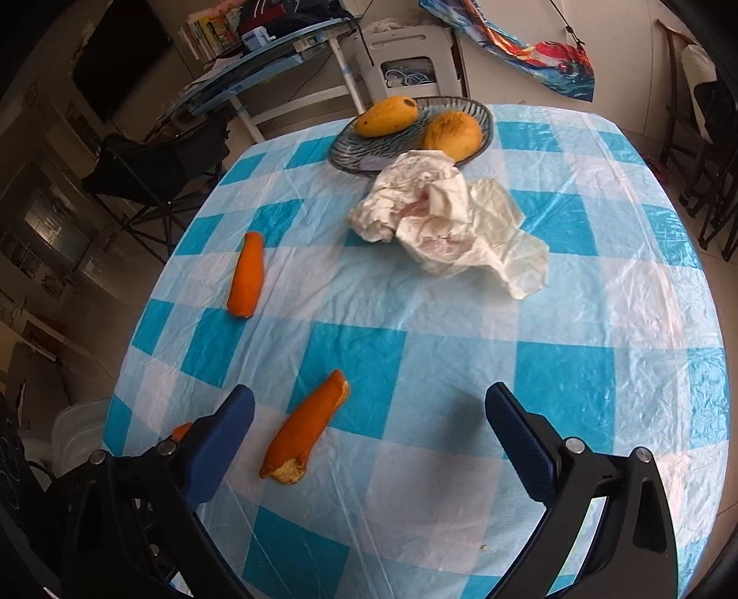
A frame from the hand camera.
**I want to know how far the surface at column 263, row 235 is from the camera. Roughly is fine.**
Depth: 0.21 m.

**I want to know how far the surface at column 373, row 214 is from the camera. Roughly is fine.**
Depth: 0.14 m.

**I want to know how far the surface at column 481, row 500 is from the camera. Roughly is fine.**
Depth: 0.09 m.

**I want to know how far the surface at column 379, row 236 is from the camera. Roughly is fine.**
Depth: 0.16 m.

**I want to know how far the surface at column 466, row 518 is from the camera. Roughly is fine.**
Depth: 0.09 m.

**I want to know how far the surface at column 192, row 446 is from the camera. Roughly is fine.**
Depth: 0.06 m.

